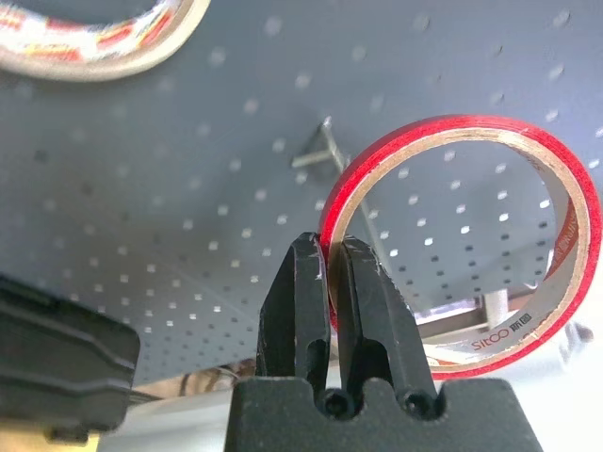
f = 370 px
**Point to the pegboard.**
(189, 169)

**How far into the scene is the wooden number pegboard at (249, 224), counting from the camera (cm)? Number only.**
Not found

